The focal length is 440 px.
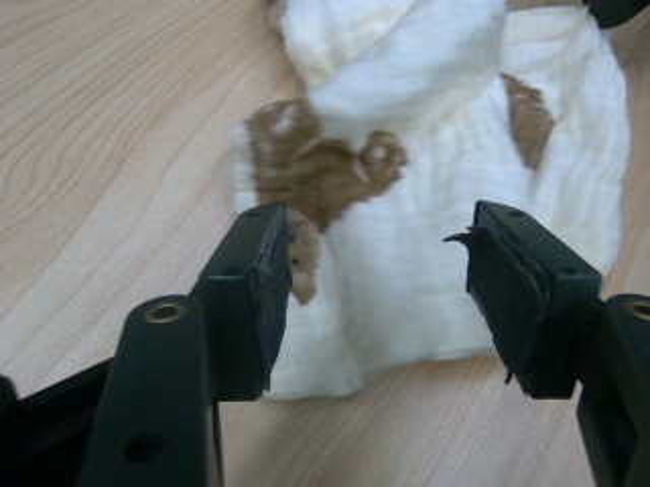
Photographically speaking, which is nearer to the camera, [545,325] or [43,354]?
[545,325]

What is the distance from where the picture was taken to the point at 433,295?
117 millimetres

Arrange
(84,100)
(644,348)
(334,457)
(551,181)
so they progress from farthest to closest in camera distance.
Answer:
(84,100) > (551,181) > (334,457) > (644,348)

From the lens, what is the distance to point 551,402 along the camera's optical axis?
0.450ft

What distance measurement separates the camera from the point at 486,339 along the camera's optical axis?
132 mm

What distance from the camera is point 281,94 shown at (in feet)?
0.604

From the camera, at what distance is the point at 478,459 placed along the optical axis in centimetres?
12.8

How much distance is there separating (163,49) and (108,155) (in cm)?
5.8

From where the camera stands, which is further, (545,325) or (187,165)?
(187,165)

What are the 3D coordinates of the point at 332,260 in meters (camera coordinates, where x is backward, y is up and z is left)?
(-0.138, -0.005, -0.002)

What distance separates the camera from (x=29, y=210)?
0.496 ft

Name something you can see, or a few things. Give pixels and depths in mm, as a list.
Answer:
- cloth (447, 153): 133 mm

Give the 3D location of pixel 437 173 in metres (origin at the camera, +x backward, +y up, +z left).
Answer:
(-0.130, 0.021, -0.034)

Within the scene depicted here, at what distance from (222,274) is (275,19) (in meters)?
0.160

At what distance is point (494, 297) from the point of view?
0.282 ft

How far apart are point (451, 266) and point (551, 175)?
0.196 ft

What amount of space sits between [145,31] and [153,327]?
6.73 inches

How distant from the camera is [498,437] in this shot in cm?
13.1
